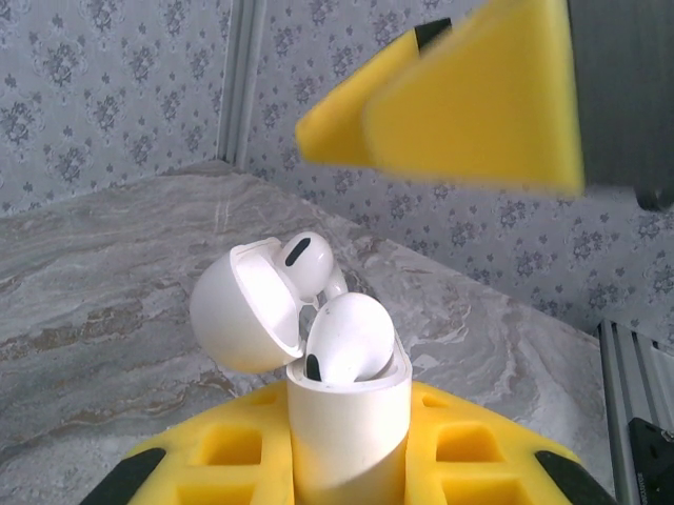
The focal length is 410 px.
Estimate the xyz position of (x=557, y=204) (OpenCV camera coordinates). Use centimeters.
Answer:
(32.2, -7.3, 61.4)

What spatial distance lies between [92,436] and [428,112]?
1.122 feet

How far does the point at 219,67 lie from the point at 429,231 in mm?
470

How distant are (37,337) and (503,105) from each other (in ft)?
1.40

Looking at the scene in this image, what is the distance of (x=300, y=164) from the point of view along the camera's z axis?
2.583ft

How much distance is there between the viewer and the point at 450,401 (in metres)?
0.08

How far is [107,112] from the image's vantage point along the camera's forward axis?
0.57 m

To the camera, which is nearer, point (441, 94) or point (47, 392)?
point (441, 94)

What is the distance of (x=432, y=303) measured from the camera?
557mm

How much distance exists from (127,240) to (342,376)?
515mm

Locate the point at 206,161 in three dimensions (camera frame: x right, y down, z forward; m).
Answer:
(-0.265, -0.180, 0.807)

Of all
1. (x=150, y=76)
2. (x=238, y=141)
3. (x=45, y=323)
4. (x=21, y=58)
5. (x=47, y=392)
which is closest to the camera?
(x=47, y=392)

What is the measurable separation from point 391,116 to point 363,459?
0.06m

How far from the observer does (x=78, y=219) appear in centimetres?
51.6

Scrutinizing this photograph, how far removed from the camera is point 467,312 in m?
0.56

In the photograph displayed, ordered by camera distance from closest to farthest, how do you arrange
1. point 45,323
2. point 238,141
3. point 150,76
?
point 45,323 < point 150,76 < point 238,141

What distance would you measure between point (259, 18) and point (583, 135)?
0.77m

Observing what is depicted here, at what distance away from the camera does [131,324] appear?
15.64 inches

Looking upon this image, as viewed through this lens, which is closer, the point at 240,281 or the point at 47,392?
the point at 240,281

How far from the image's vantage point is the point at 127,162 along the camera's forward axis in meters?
0.64

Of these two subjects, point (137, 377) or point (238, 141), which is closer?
point (137, 377)

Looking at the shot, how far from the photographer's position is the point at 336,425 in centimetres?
6.1

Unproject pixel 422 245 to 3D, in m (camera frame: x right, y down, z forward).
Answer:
(0.143, -0.013, 0.735)
